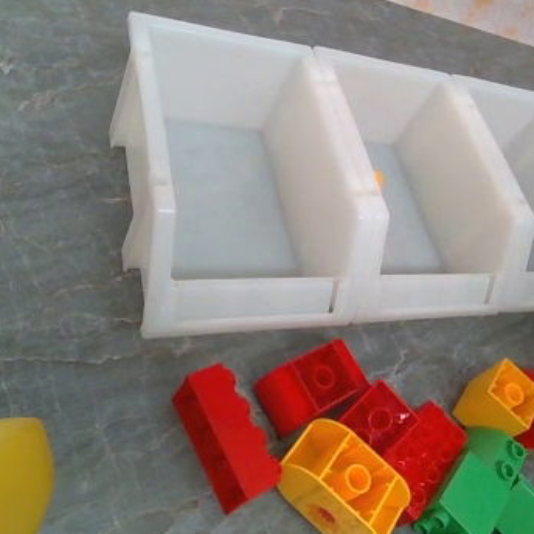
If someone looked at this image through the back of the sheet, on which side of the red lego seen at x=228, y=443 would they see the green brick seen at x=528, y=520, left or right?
left
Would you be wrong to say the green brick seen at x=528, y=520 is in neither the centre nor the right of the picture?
yes
